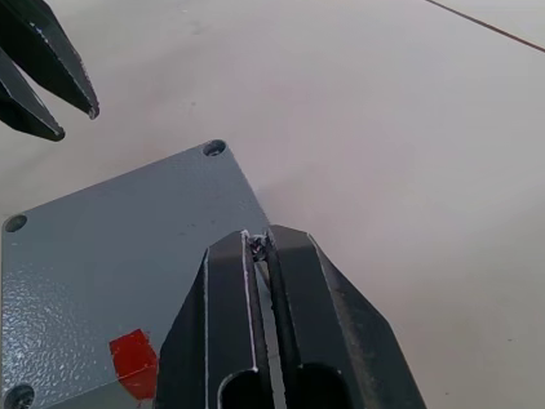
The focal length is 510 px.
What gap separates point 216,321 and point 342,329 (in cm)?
1.7

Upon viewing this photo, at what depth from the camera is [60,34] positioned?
16.8cm

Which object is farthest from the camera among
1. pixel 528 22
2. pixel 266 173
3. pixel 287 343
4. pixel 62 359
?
pixel 528 22

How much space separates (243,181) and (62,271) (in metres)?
0.05

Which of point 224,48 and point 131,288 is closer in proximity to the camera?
point 131,288

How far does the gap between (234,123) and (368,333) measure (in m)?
0.19

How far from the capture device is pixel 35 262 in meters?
0.13

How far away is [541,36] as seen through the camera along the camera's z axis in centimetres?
28.5

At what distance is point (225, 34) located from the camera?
0.32m

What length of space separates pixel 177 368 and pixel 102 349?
48 millimetres

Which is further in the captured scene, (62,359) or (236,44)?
(236,44)

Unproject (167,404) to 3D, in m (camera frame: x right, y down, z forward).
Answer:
(-0.013, 0.026, 0.063)

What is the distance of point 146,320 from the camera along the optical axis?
0.11m

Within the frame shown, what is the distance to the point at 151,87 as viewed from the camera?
0.28 m

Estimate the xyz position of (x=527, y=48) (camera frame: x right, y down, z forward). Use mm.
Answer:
(131, -81, 277)

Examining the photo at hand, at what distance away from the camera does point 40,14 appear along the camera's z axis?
0.545ft

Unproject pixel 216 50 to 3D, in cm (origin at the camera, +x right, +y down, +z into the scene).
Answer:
(-3.4, -9.1, 30.0)

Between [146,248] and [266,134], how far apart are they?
0.12 m

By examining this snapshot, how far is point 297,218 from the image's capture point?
19.9 centimetres

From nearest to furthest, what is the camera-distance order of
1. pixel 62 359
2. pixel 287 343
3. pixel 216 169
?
1. pixel 287 343
2. pixel 62 359
3. pixel 216 169

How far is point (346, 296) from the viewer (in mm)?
77
